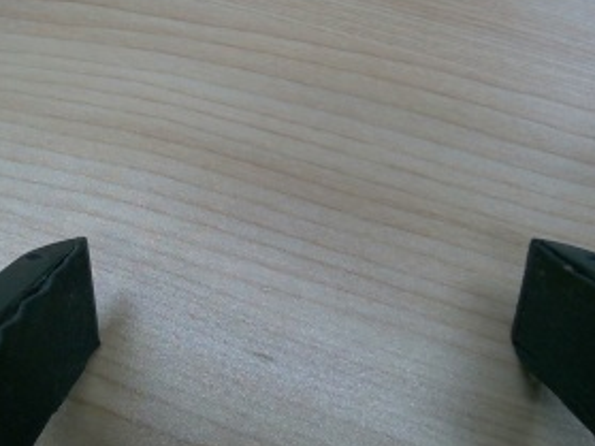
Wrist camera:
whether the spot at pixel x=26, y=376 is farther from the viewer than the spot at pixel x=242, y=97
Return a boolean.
false
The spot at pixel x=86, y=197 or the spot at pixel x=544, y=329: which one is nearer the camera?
spot at pixel x=544, y=329
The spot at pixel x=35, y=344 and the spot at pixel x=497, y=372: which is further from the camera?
spot at pixel x=497, y=372
